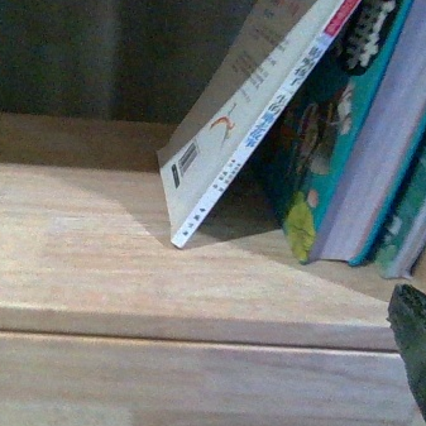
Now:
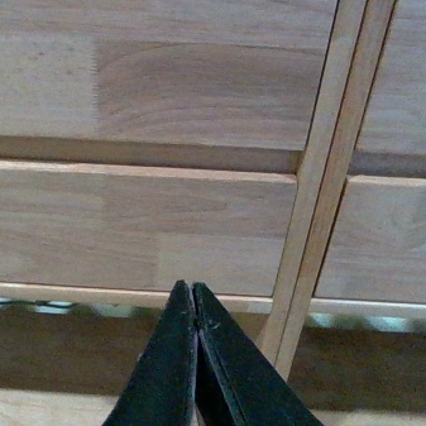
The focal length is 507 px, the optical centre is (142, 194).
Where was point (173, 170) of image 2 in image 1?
out of view
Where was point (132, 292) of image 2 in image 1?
out of view
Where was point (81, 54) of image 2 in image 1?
[114, 421]
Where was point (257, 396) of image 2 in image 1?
on the gripper
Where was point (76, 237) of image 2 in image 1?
out of view
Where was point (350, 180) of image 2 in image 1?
out of view
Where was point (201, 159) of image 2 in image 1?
out of view
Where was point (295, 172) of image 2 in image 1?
out of view
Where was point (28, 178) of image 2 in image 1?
out of view
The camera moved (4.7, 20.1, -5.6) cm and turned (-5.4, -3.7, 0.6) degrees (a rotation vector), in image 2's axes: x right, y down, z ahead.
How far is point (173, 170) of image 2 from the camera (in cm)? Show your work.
In image 1: out of view, so can't triangulate
Depth by eye: about 41.1 cm
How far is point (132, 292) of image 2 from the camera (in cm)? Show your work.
In image 1: out of view, so can't triangulate
Depth by eye: about 47.6 cm
